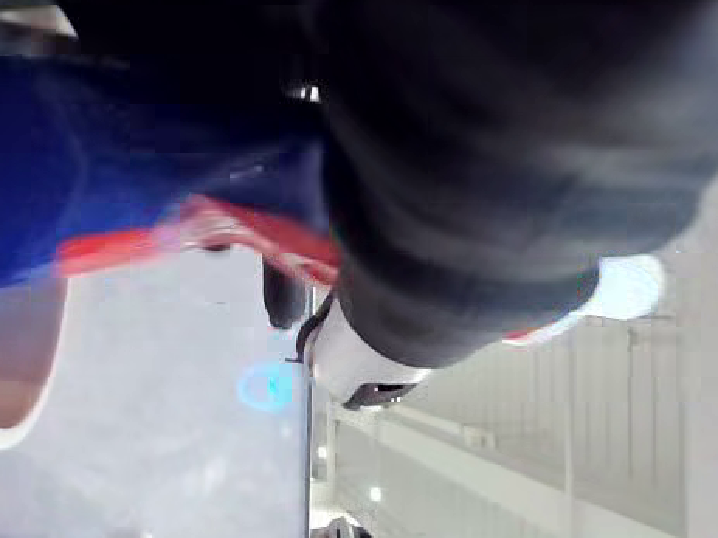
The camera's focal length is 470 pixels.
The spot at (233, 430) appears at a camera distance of 16.6 inches.
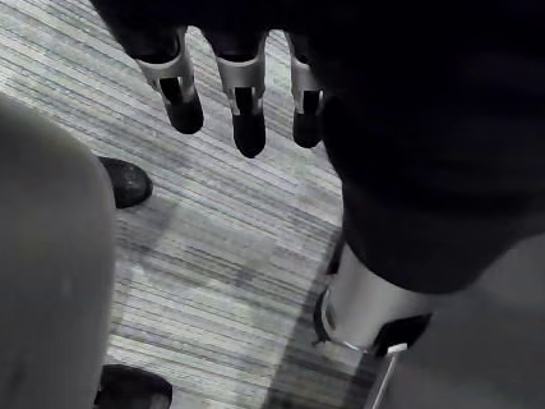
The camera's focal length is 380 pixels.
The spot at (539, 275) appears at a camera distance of 10.8 inches.
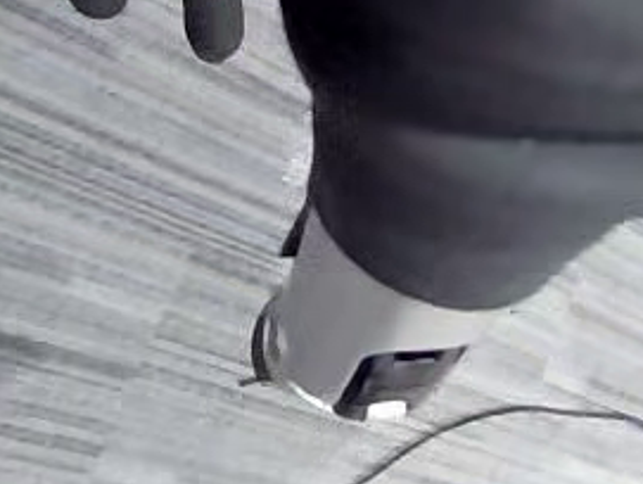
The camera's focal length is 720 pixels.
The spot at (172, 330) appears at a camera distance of 24.7 inches.
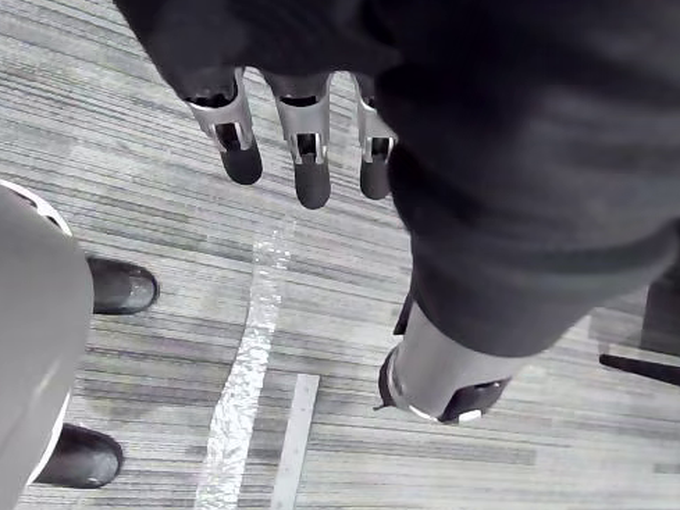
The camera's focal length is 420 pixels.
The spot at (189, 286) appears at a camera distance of 21.6 inches.
